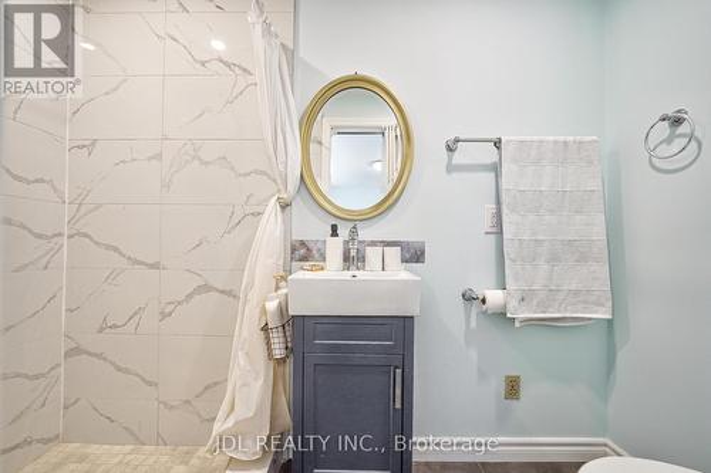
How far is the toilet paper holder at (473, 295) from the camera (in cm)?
174.7
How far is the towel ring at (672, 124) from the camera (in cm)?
135.9
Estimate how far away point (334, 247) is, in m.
1.682
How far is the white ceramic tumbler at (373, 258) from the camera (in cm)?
172.2
